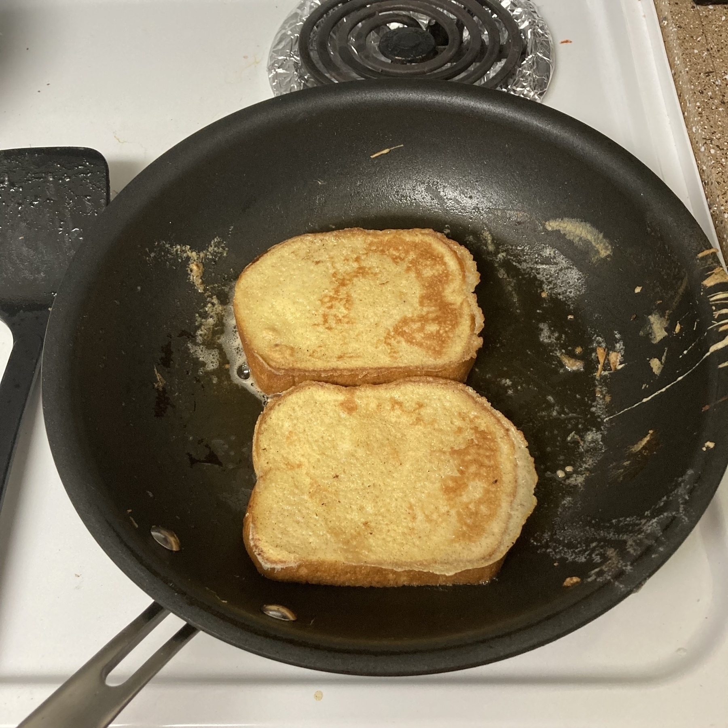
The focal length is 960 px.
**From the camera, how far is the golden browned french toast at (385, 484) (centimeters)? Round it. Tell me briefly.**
Depth: 42 cm.

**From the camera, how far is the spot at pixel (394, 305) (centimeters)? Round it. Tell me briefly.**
Depth: 47 cm.

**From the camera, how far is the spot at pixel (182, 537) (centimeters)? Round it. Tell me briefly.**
Depth: 41 cm.

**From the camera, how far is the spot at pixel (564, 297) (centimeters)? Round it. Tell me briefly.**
Depth: 48 cm.

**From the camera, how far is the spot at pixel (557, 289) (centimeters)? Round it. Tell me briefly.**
Depth: 48 cm.

